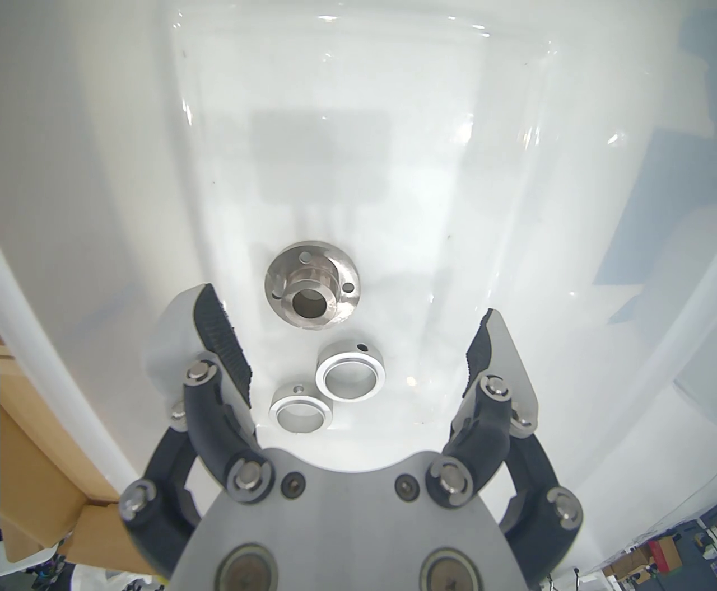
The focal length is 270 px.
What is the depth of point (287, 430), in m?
0.21
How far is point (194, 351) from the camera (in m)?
0.08
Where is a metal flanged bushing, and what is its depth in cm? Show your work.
Position in the image: (312, 290)
Edges: (265, 285), (359, 285)
Apparent span = 359 - 265 = 94 px
True span ≈ 5.5 cm
Distance = focal length · true span / apparent span = 270 · 5.5 / 94 = 15.8 cm
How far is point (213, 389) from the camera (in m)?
0.07
